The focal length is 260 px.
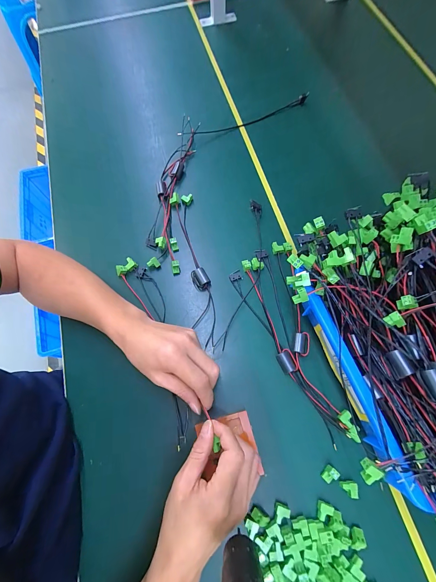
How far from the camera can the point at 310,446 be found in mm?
341

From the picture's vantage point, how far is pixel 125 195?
81.1cm

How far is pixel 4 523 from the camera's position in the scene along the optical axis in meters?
0.20

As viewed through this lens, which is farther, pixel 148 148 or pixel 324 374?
pixel 148 148

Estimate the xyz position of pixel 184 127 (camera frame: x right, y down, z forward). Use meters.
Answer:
(-0.066, -0.315, 0.506)

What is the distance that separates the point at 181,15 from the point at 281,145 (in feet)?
1.40

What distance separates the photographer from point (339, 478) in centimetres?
32.3

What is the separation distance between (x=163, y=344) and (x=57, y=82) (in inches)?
36.68

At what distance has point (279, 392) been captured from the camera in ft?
1.21

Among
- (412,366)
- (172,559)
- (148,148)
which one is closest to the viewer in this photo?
(172,559)

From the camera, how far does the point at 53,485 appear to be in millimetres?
266

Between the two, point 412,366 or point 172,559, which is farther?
point 412,366

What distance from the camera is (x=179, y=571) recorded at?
0.23 m

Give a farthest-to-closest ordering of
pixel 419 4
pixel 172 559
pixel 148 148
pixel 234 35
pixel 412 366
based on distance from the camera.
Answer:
pixel 419 4, pixel 234 35, pixel 148 148, pixel 412 366, pixel 172 559

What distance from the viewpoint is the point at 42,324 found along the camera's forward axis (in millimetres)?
964

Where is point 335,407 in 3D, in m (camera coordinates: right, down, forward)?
(0.161, 0.160, 0.354)

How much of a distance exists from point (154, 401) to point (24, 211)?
121.3 cm

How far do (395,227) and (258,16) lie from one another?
0.73 m

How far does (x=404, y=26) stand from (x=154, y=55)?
0.88 meters

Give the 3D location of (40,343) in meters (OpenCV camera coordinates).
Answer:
(-0.657, 0.193, 0.930)

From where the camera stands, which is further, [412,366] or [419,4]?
[419,4]

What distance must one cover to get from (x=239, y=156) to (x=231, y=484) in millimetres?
515

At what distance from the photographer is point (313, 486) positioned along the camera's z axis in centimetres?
32.2
